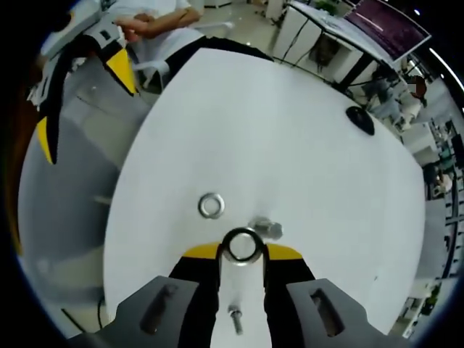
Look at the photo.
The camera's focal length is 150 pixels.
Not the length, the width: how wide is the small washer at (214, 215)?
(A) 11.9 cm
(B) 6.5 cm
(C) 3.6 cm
C
